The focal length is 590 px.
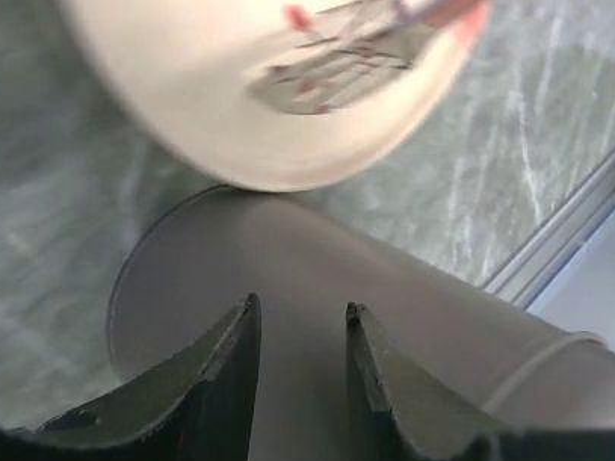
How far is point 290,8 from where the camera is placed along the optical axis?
0.709ft

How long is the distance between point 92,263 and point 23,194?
1.40 inches

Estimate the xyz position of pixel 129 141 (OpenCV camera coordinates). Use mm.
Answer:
(-60, -30, 202)

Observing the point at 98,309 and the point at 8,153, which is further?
the point at 98,309

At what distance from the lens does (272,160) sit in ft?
0.766

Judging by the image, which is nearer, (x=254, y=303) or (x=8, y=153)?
(x=254, y=303)

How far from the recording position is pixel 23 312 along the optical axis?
198 millimetres

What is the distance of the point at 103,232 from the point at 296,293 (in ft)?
0.252

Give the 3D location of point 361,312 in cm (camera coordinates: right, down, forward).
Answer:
(1.2, 1.8, 13.3)

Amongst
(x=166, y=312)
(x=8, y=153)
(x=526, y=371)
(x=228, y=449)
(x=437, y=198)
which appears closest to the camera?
(x=228, y=449)

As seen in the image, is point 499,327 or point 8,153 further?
point 8,153

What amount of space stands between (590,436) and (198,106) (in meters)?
0.186

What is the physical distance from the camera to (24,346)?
0.666ft

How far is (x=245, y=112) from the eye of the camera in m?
0.219

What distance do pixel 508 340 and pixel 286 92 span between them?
0.128m

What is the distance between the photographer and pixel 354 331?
0.121 meters

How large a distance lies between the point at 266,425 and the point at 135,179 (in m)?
0.100

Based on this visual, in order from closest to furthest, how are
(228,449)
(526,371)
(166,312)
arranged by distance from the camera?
(228,449) < (526,371) < (166,312)

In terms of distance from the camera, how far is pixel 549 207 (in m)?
0.451

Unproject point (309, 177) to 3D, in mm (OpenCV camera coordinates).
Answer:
(1, -22, 247)

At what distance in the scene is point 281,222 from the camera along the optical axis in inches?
8.32

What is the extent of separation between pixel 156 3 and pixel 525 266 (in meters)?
0.365

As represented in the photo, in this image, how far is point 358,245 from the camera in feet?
0.653
